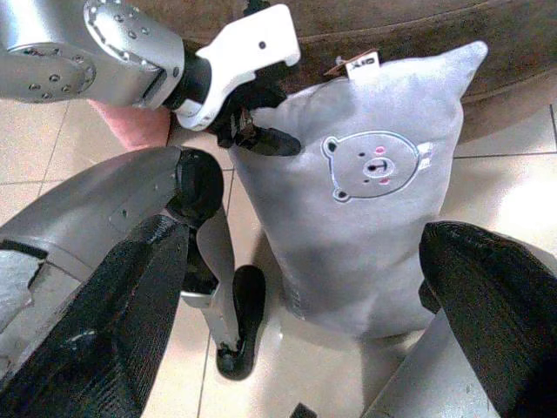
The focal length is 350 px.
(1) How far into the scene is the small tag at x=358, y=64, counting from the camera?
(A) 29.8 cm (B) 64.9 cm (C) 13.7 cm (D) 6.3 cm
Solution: (A)
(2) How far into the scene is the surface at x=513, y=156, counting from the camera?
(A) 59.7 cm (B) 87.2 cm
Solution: (A)
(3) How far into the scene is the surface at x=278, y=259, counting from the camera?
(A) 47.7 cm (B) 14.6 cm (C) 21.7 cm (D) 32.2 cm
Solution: (A)
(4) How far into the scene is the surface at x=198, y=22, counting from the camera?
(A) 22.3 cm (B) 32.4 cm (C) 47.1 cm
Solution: (B)
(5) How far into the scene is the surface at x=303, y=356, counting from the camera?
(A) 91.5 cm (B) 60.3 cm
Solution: (B)
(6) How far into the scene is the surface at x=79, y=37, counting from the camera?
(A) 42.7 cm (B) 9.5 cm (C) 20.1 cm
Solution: (C)
